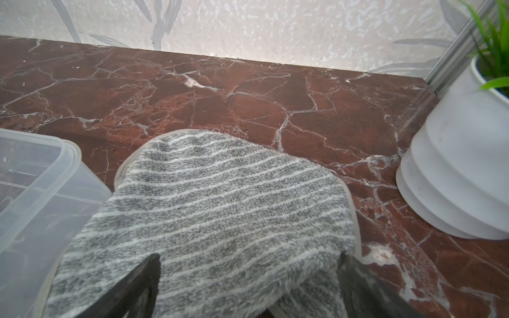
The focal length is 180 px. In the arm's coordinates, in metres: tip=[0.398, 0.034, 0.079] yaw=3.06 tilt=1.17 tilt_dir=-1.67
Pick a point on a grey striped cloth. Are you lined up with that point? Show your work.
Grey striped cloth: at (241, 212)
Spot straight below the gripper: (247, 277)
Gap right in the picture ≈ -0.006 m
Gap up in the picture ≈ 0.052 m
Picture right, in the arm's axes = (cos(yaw), sin(yaw)) = (cos(3.06), sin(3.06)) = (-0.997, 0.082)
Picture up, in the arm's axes = (-sin(yaw), cos(yaw)) = (-0.082, -0.997)
Move = gap right × picture right + gap up × picture up = -0.006 × (-0.997, 0.082) + 0.052 × (-0.082, -0.997) = (0.002, -0.052) m
Target = tip + move = (0.398, 0.034) + (0.002, -0.052) = (0.400, -0.018) m
Distance to move = √(0.002² + (-0.052)²) = 0.052 m
Lined up (within 0.02 m)? 0.052 ≥ 0.02, so no
